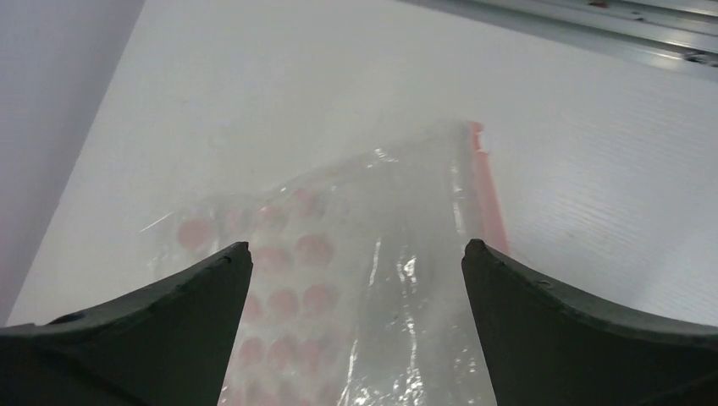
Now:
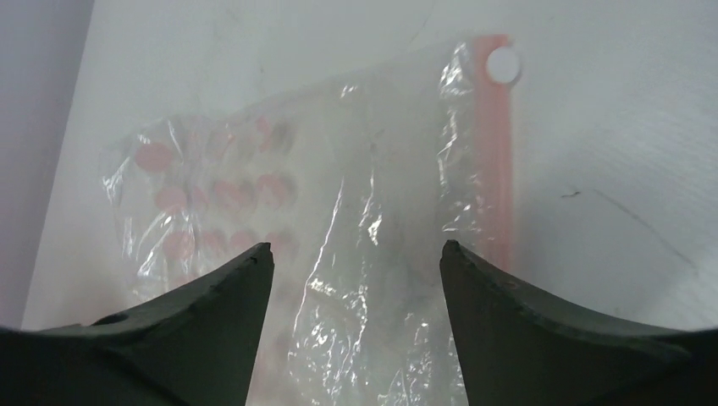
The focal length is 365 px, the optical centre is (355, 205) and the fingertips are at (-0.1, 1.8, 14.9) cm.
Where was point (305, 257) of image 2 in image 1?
[346, 304]
